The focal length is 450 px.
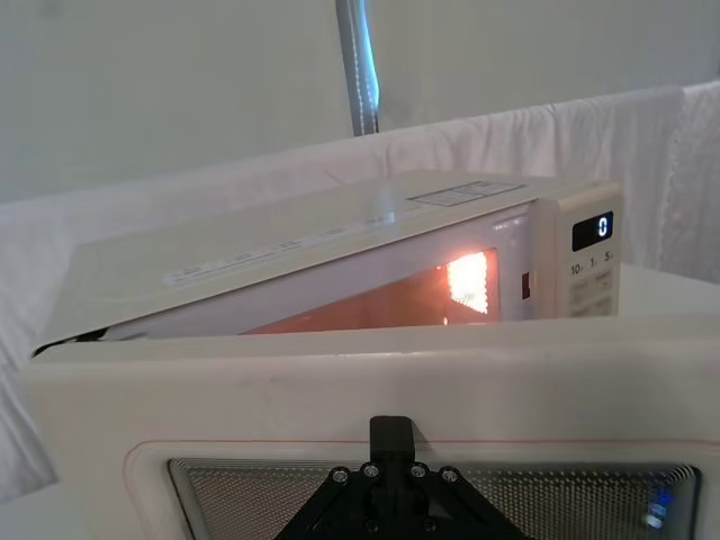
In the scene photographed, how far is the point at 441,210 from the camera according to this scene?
361 millimetres

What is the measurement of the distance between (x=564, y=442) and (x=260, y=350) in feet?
0.409

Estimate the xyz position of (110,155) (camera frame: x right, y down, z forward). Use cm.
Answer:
(-41.7, -19.0, 73.1)

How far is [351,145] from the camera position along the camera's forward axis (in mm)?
652

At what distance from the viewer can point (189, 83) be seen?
76.1 centimetres

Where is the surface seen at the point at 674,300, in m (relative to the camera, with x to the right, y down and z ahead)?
(0.478, 0.046, 0.678)

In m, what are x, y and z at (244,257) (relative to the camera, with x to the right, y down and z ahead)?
(-0.083, -0.010, 0.311)

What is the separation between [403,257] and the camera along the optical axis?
0.311m

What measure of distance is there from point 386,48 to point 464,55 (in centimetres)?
19.6

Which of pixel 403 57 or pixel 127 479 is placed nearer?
pixel 127 479

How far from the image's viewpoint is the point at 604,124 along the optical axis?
0.865 metres

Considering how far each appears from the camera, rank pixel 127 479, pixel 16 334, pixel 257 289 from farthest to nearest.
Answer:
pixel 16 334 > pixel 257 289 > pixel 127 479

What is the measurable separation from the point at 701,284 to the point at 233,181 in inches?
29.40

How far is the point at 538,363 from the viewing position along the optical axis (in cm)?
16.6

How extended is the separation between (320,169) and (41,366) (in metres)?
0.481

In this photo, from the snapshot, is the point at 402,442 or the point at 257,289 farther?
the point at 257,289

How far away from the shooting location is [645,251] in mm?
1012

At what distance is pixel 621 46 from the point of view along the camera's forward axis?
1176 mm

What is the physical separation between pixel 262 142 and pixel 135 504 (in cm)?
72.9

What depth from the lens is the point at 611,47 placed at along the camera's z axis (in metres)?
1.161

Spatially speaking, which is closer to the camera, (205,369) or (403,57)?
(205,369)

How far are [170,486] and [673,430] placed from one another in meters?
0.209

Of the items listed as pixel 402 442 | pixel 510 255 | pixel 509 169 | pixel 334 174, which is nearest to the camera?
pixel 402 442
